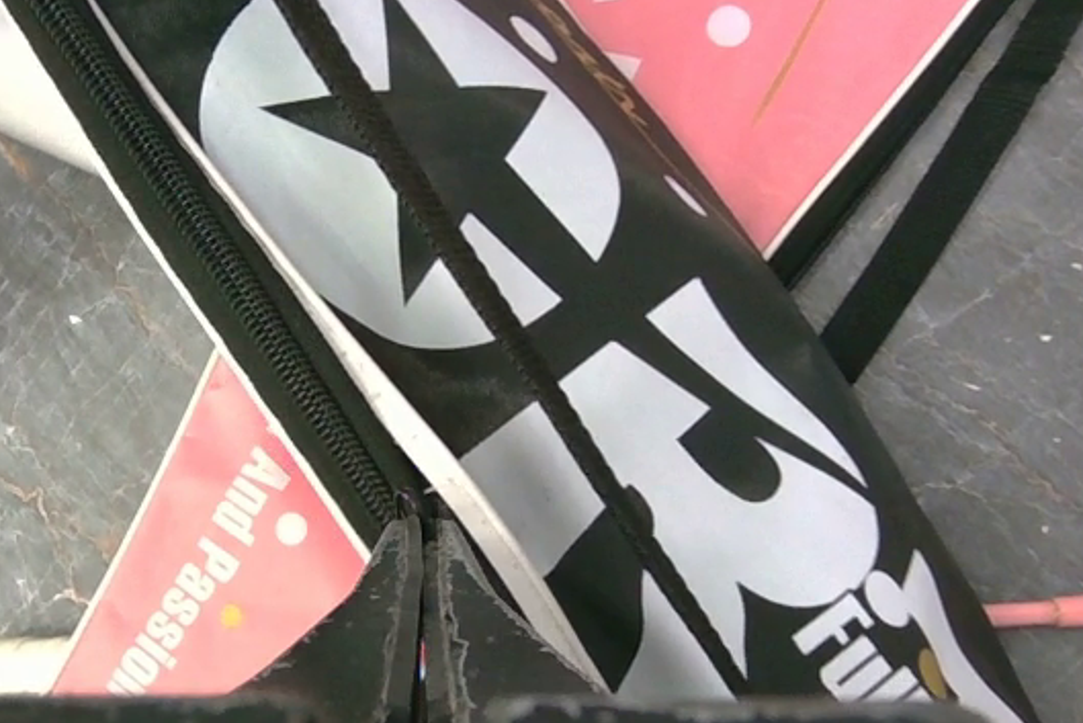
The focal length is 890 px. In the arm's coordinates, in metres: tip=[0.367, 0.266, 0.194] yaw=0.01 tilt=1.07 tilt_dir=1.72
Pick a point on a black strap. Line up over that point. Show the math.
Black strap: pixel (989, 123)
Spot straight below the gripper: (557, 565)
Offset right in the image ≈ 0.153 m
Offset up in the image ≈ 0.147 m
Image right, in the arm's axes = (cos(yaw), sin(yaw)) = (cos(0.01), sin(0.01)) = (1.000, 0.010)
Image up, in the arm's axes = (-sin(yaw), cos(yaw)) = (-0.010, 1.000)
Move = offset right * image right + offset up * image up = 0.153 * (1.000, 0.010) + 0.147 * (-0.010, 1.000) = (0.152, 0.149) m
Target = tip + move = (0.367, 0.266) + (0.152, 0.149) = (0.519, 0.415) m
Length of the move = sqrt(0.152^2 + 0.149^2) = 0.213 m
Already lined up (within 0.02 m)? 0.213 >= 0.02, so no
